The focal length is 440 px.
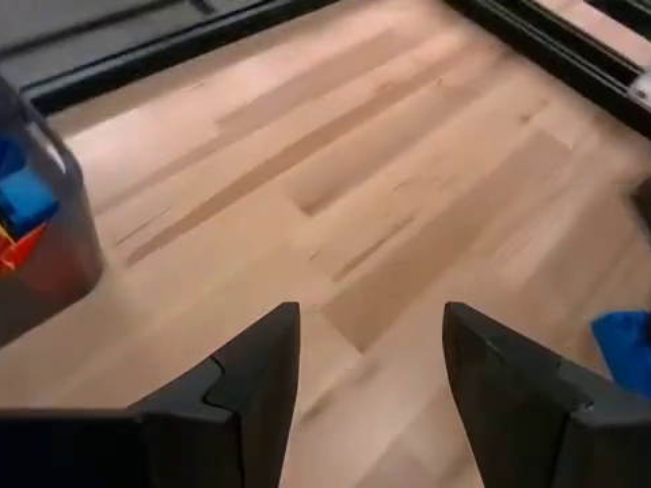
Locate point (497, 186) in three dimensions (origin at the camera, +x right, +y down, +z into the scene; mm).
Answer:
(141, -47, 357)

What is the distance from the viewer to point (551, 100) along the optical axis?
0.434 meters

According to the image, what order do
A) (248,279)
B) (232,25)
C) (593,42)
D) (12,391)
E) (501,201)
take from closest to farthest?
(12,391), (248,279), (501,201), (232,25), (593,42)

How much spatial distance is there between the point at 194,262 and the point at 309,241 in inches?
2.96

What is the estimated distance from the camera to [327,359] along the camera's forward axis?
10.09 inches

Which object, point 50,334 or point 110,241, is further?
point 110,241

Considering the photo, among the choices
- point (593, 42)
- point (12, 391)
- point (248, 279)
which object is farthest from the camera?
point (593, 42)

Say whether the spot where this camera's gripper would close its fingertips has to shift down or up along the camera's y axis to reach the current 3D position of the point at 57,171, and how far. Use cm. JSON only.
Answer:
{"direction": "up", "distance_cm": 5.8}

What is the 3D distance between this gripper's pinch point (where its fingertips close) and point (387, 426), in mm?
158

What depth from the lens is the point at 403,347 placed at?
10.58 inches

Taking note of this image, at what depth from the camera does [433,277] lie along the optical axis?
300 mm

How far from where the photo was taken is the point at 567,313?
303 millimetres

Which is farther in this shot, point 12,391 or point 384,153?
point 384,153

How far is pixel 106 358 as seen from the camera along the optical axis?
9.26 inches

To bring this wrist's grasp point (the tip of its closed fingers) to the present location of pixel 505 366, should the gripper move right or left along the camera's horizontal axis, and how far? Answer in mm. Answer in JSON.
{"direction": "right", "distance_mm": 18}

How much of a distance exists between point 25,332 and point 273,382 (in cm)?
22.1

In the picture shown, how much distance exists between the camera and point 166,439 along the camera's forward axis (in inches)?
1.48

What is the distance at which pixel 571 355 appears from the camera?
0.286 meters

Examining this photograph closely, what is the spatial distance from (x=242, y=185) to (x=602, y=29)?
1.648ft

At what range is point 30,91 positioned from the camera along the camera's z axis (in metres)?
0.308

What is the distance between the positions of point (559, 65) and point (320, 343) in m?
0.396

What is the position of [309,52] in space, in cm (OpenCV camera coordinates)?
(-1.4, -17.5, 40.2)

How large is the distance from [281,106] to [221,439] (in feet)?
1.105

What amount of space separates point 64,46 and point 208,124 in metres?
0.123

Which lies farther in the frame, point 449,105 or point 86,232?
point 449,105

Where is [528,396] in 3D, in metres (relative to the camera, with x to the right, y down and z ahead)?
(0.032, 0.024, 0.068)

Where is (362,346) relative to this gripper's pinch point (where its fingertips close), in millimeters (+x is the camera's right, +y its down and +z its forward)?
(10, 42, 155)
